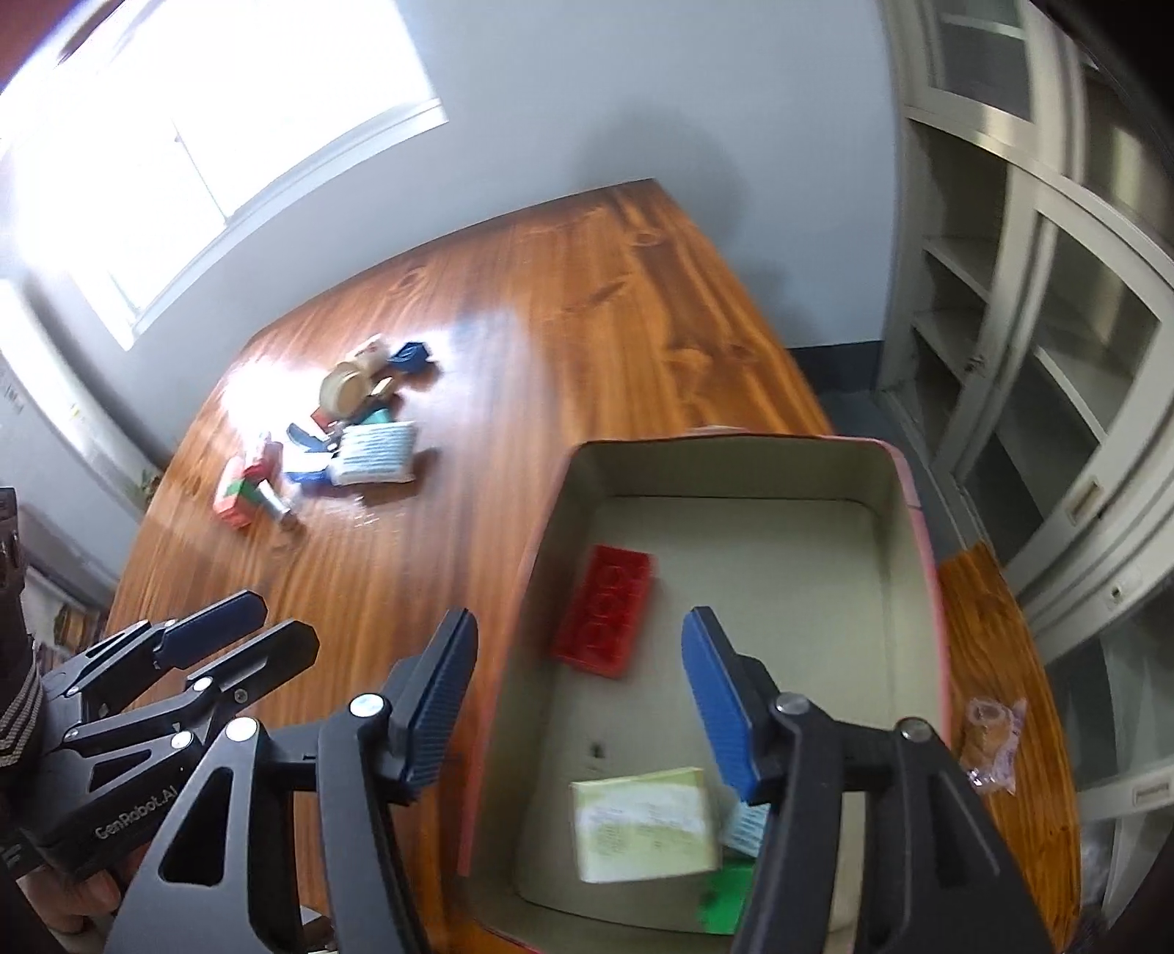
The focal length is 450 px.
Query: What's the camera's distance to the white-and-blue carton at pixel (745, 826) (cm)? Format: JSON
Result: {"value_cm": 13.8}
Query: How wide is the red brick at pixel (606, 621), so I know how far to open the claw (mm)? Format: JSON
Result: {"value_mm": 38}
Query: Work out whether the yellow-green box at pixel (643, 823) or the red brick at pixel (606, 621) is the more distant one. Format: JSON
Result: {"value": "red brick"}
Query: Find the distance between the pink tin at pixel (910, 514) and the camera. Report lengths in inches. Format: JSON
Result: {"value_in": 6.6}
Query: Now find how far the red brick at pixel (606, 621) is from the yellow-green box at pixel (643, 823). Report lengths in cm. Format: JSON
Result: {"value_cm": 10.1}
